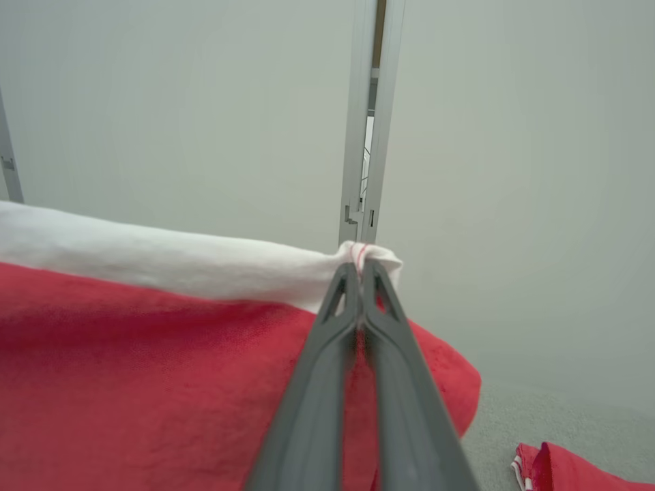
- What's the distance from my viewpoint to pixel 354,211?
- 681 mm.
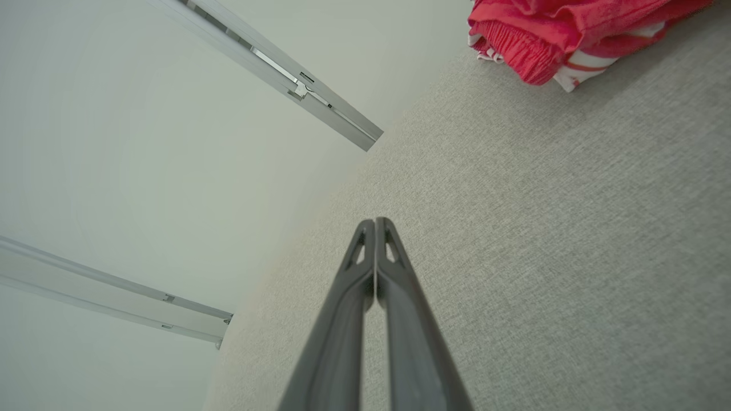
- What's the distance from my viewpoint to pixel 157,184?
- 790 mm.
